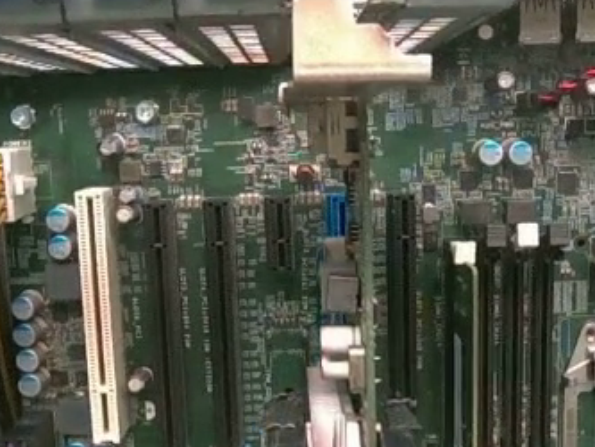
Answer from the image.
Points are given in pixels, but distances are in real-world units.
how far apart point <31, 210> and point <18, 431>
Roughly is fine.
74 millimeters.
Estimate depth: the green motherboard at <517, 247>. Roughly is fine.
227 millimeters.
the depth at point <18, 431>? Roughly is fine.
234 millimeters.
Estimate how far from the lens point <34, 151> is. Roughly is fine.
238 millimeters.
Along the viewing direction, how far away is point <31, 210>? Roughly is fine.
234 millimeters.
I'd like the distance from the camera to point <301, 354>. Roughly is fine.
247 millimeters.
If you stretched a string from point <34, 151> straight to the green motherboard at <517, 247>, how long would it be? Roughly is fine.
163 millimeters.
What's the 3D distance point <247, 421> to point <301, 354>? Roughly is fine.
31 millimeters.
